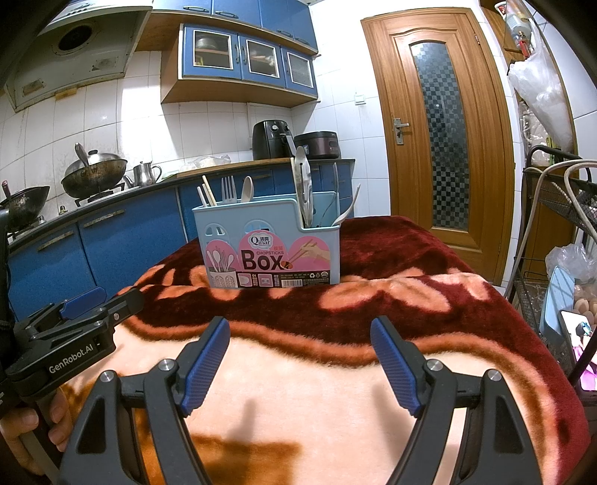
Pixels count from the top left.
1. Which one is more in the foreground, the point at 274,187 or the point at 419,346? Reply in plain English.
The point at 419,346.
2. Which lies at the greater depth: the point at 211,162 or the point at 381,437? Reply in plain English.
Looks like the point at 211,162.
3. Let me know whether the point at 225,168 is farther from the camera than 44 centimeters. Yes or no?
Yes.
